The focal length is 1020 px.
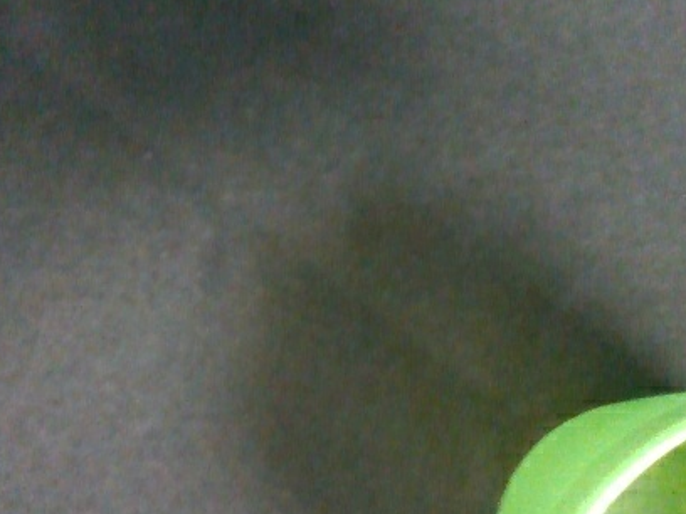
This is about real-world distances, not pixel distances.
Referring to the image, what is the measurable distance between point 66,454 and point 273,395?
43 millimetres

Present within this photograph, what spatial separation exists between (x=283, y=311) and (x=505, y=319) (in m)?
0.044

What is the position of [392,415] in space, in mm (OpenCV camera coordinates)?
(10, 31, 201)

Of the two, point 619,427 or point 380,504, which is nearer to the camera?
point 619,427

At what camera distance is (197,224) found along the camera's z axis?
203mm

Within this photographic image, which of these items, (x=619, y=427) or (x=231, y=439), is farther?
(x=231, y=439)

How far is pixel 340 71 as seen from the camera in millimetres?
204

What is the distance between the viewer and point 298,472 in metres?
0.200

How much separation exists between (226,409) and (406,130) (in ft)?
0.216

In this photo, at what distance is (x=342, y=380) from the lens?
0.201 m

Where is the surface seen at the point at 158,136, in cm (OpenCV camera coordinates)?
(-3.7, -2.4, 20.4)

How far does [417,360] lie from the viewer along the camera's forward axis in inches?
7.92

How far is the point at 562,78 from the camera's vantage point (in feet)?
0.669

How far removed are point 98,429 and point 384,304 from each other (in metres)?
0.062

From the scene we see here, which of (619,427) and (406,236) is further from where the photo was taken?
(406,236)

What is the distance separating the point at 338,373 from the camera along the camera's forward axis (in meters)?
0.201

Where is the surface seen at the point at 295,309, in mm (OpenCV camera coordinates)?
(-9, 11, 202)

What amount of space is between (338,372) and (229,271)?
0.030 meters

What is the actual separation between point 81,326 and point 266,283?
0.038 metres

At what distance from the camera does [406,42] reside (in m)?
0.204

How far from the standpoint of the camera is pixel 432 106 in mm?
204
